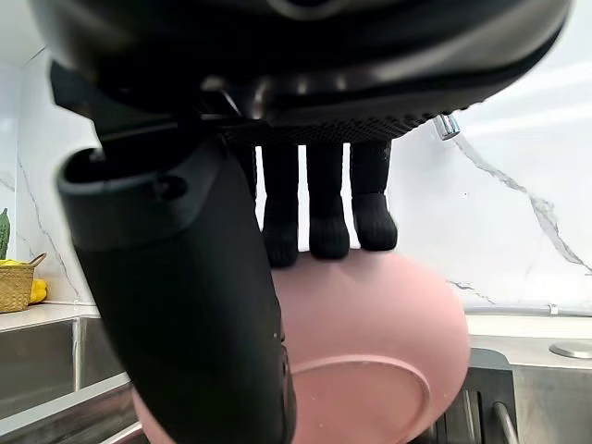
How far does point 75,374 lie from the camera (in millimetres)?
453

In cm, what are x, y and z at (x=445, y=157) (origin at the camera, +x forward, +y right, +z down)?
(35.7, 18.2, -8.9)

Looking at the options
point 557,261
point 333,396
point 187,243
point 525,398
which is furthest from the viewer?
point 557,261

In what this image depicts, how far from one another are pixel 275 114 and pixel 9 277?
94.8cm

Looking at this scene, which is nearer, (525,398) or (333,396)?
(333,396)

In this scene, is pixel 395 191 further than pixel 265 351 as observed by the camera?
Yes

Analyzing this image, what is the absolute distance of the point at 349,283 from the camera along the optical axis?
0.383 ft

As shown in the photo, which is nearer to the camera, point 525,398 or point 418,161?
point 525,398

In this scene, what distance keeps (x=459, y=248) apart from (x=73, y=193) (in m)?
0.38

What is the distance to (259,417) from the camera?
6.9 cm

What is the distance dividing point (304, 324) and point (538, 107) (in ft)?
1.26

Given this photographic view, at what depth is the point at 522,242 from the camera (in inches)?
12.48

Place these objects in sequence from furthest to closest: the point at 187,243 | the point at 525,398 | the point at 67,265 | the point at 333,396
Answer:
the point at 67,265 → the point at 525,398 → the point at 333,396 → the point at 187,243

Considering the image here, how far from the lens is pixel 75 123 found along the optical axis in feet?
2.35

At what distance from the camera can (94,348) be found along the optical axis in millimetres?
439

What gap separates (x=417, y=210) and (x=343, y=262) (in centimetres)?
28.2

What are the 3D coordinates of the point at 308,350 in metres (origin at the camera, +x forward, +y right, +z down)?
(0.110, 0.002, 0.048)

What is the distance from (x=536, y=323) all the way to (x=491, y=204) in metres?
0.14

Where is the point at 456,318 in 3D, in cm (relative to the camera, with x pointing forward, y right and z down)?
(12.7, 7.0, 4.1)

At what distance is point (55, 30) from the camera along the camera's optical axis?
44 millimetres

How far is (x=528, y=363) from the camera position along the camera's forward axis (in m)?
0.22

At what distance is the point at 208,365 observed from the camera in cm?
5.6

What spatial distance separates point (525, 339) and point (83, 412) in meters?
0.37
